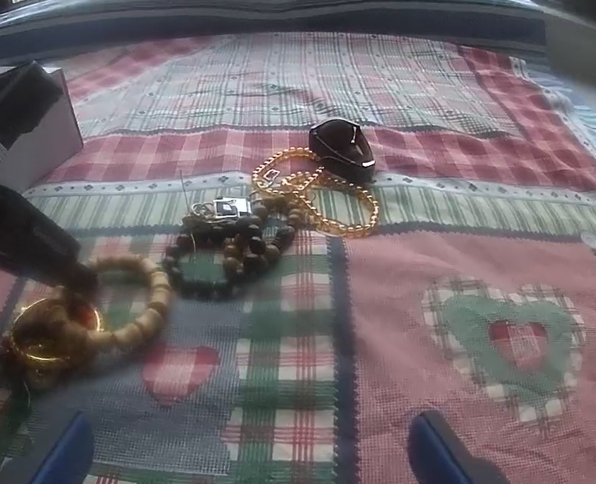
Question: What's the z-distance of the point at (42, 471) from the camera in cm? Number only.
Answer: 7.3

Question: is the point at (228, 248) further away than 10 cm from cam
Answer: Yes

Question: What distance is the point at (504, 179) from the camera at in cm? Number only.
Answer: 39.9

